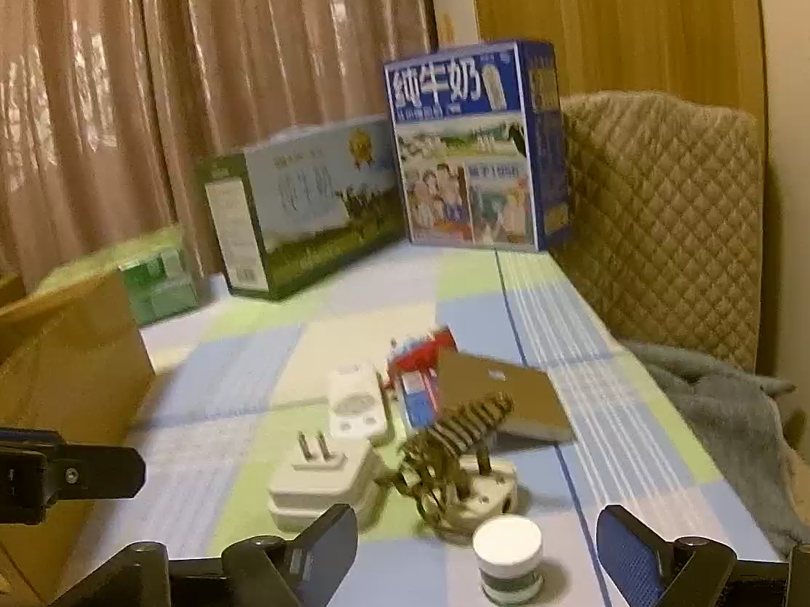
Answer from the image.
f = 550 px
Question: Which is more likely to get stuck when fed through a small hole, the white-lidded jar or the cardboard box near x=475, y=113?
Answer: the cardboard box

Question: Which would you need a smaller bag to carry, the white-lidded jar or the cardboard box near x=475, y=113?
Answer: the white-lidded jar

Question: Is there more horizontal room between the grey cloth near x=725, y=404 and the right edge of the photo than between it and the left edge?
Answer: no

